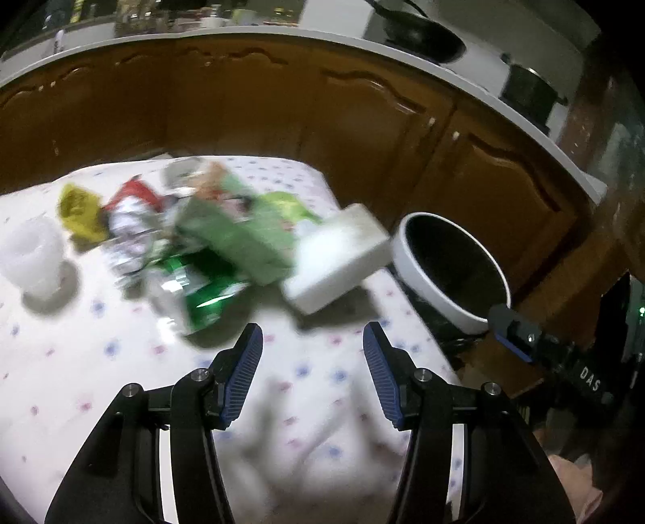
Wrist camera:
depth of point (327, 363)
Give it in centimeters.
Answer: 18.1 centimeters
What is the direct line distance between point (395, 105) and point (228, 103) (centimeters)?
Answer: 66.0 centimeters
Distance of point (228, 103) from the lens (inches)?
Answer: 31.8 inches
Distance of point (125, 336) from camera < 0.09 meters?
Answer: no
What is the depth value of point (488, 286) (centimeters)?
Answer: 32.8 centimeters
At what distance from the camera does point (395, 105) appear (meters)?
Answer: 0.531 meters
